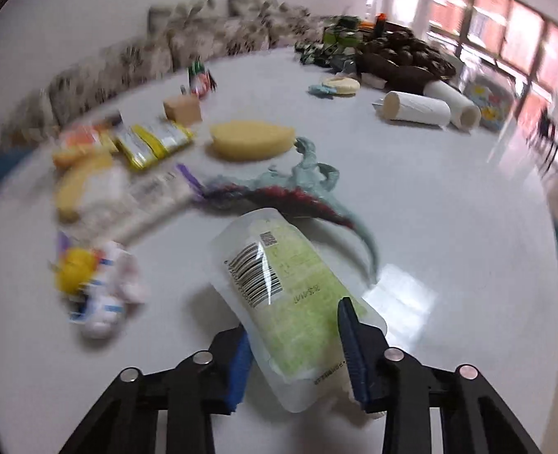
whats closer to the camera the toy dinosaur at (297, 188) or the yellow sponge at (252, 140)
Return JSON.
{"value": "toy dinosaur"}
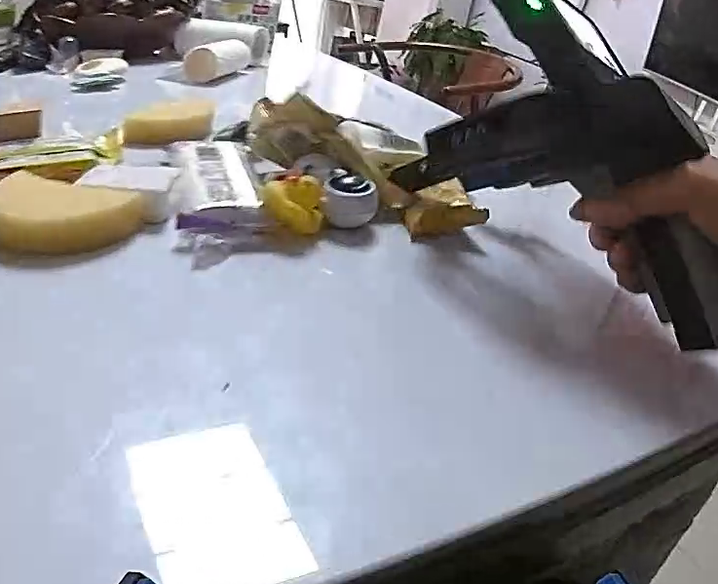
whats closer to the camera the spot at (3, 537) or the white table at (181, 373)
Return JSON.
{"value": "spot at (3, 537)"}
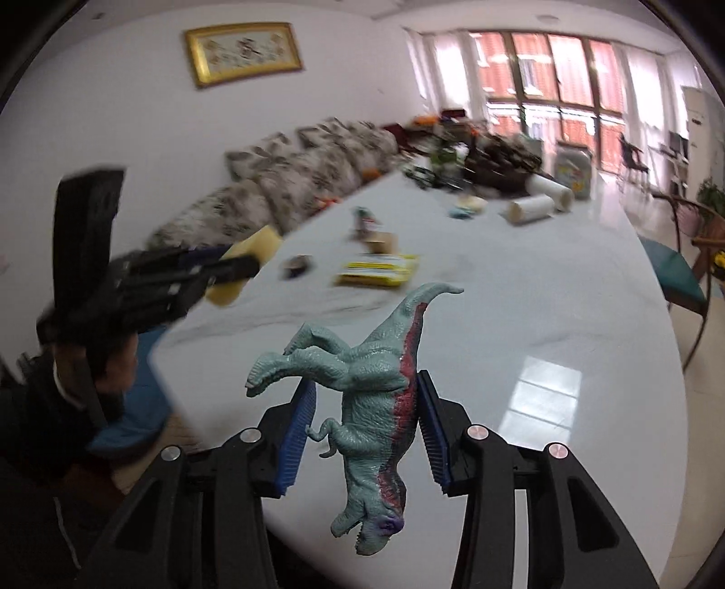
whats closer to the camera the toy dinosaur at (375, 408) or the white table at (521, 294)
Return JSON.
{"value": "toy dinosaur"}
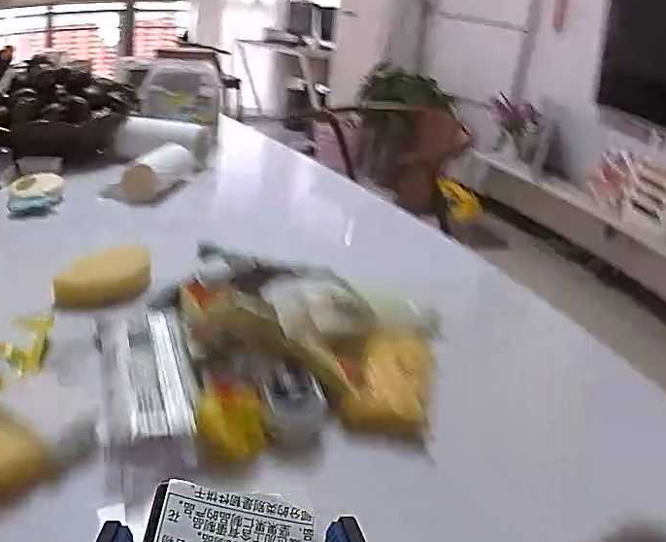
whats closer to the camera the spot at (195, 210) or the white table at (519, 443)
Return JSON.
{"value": "white table at (519, 443)"}
